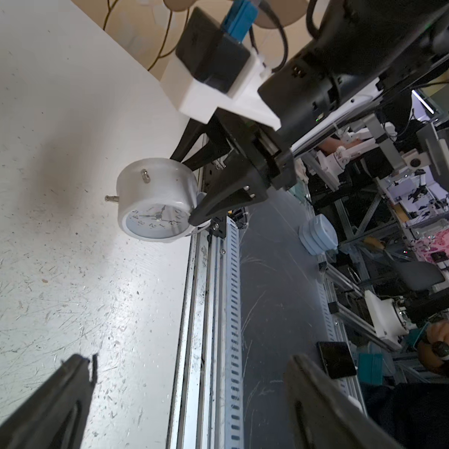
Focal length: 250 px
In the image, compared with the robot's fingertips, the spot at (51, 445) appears lower.
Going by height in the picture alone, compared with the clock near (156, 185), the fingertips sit lower.
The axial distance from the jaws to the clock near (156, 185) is 15.6 centimeters.
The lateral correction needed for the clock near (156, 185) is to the left.
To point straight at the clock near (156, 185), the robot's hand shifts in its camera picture up.
